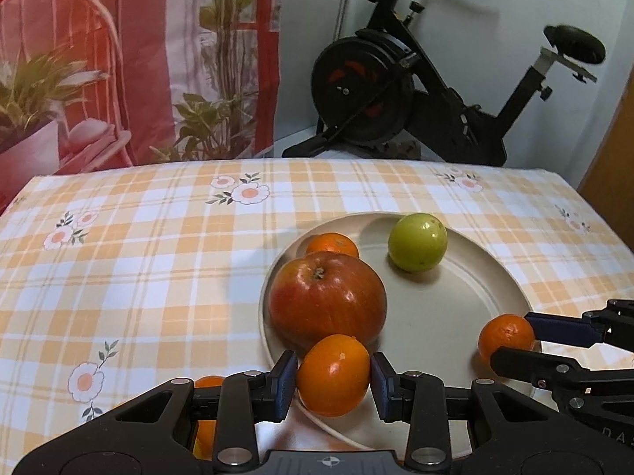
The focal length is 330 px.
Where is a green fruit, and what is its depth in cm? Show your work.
Pixel: (417, 242)
Edge pixels: (388, 242), (447, 242)
Size in pixels = 447 - 388 = 59 px
Physical size: about 4.6 cm
Depth = focal length * physical size / size in pixels = 330 * 4.6 / 59 = 25.7 cm
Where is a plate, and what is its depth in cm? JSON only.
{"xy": [439, 310], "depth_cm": 23.8}
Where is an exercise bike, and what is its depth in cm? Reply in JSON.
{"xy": [366, 97], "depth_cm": 113.8}
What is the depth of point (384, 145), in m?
1.373
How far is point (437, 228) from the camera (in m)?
0.237
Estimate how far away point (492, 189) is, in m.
0.385
